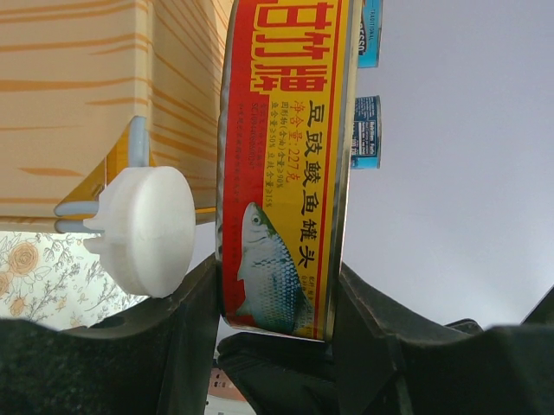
Between the flat oval gold tin @ x=286, y=156 and the spot at pixel x=416, y=52, the object deeper in the scene is the spot at pixel x=416, y=52.
The flat oval gold tin @ x=286, y=156 lies at a distance from the light bamboo-grain wooden counter @ x=79, y=96 of about 6.3 cm.
In camera coordinates, the light bamboo-grain wooden counter @ x=79, y=96 has a depth of 9.7 cm.
From the lens, the spot at pixel x=124, y=137 is about 9.5 cm away.
The 3D distance between the spot at pixel x=477, y=280 and the spot at pixel x=319, y=345 comes to 60.5 cm.
From where the picture was taken, the spot at pixel x=477, y=280 is about 62.4 cm away.
